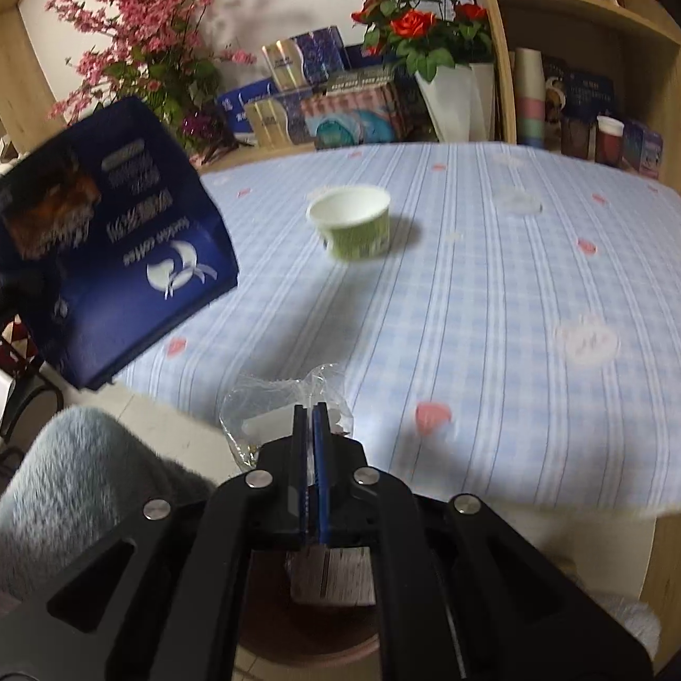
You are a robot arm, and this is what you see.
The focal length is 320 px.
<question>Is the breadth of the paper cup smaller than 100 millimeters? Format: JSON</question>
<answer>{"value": true}</answer>
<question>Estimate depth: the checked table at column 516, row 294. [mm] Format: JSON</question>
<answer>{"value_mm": 237}</answer>
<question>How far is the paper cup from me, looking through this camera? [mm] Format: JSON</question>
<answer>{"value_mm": 280}</answer>
